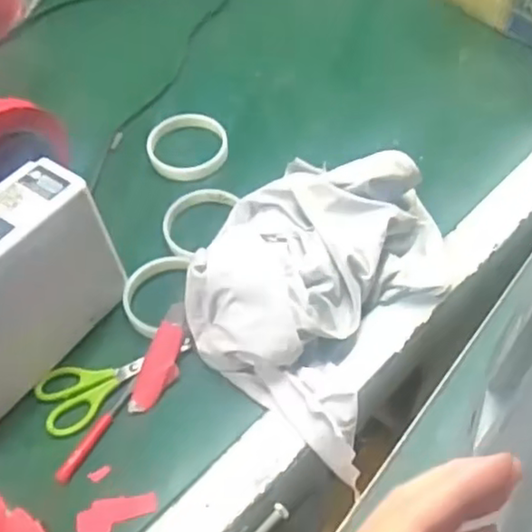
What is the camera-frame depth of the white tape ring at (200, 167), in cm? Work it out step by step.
Edges: (145, 146), (228, 146)
Real span parallel to the image plane: about 9.0 cm
Span in pixels = 228 - 145 = 83 px
Focal length: about 660 px
Distance from the camera = focal length * real span / span in pixels = 660 * 9.0 / 83 = 71.6 cm
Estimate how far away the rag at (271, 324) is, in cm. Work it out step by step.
Edges: (386, 149), (267, 409)
Real span parallel to the image plane: about 25.7 cm
Span in pixels = sqrt((386 - 267)^2 + (409 - 149)^2) = 286 px
Distance from the camera = focal length * real span / span in pixels = 660 * 25.7 / 286 = 59.3 cm
